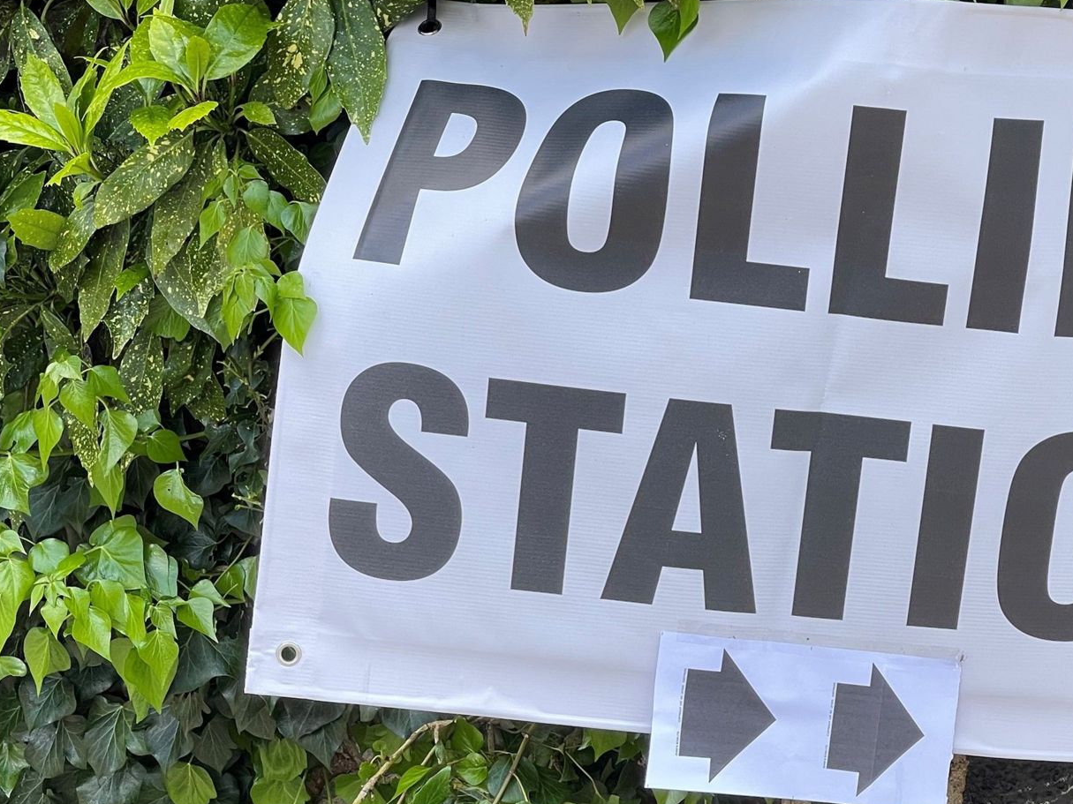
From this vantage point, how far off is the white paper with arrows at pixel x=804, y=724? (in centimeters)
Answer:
135.1 cm
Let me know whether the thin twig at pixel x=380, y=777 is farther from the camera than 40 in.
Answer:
Yep
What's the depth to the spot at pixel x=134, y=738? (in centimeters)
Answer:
156.3 cm
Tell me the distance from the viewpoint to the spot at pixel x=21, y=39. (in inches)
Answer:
55.6 in
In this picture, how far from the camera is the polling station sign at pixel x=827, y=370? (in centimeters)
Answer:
132.4 cm
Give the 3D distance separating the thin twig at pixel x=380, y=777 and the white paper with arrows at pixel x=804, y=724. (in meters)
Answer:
0.474 m
